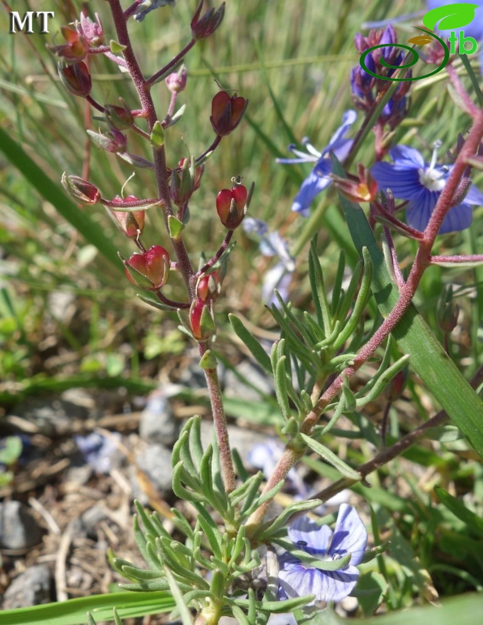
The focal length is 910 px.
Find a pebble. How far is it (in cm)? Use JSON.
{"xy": [159, 421], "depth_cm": 17.0}
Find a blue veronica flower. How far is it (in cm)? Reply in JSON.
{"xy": [320, 163], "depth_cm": 12.6}
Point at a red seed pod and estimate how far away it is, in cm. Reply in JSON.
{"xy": [232, 205], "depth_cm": 10.1}
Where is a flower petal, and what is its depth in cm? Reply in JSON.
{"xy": [348, 536], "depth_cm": 11.6}
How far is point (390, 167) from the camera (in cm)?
11.8
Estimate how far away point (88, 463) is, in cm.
16.9
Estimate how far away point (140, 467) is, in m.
0.163
